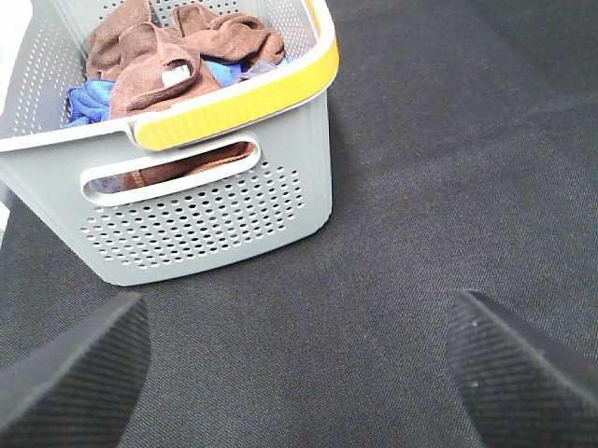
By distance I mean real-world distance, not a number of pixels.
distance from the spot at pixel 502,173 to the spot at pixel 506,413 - 404 mm.
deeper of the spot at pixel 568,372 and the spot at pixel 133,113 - The spot at pixel 133,113.
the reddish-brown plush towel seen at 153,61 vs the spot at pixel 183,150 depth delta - 192 mm.
